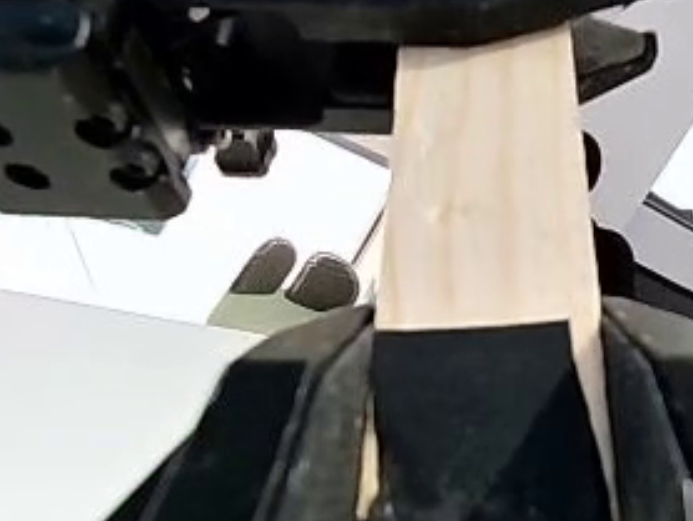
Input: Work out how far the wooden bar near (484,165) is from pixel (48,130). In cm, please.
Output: They're about 6.9 cm apart.
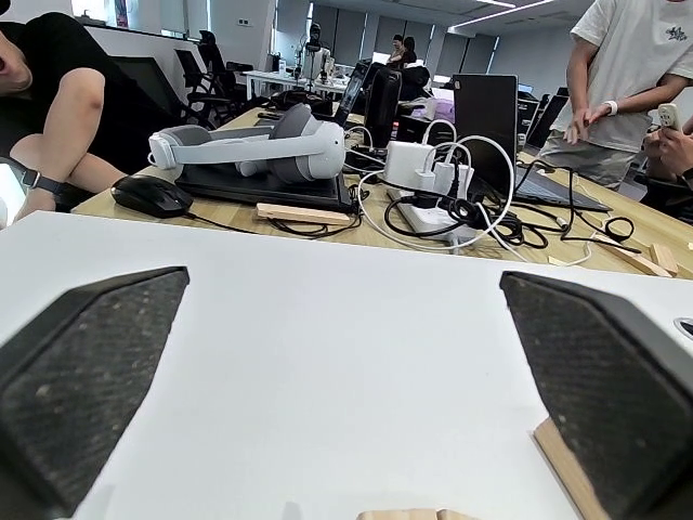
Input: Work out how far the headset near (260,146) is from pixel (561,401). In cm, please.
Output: They're about 48.5 cm apart.
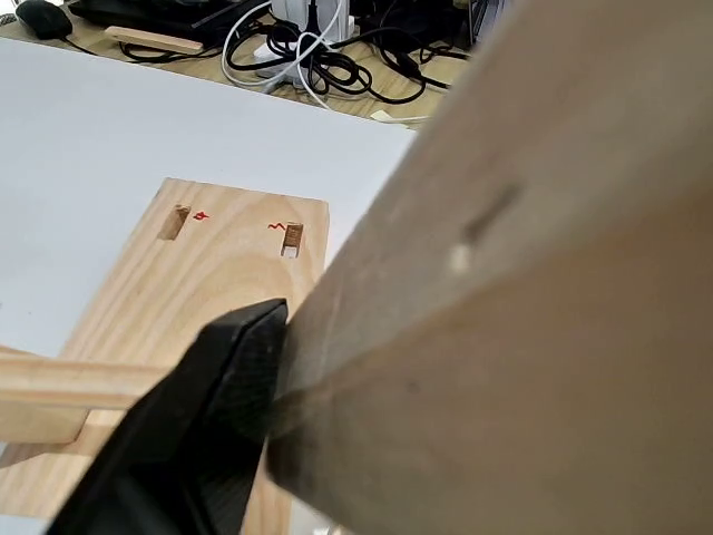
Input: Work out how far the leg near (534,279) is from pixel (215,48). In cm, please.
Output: They're about 51.9 cm apart.
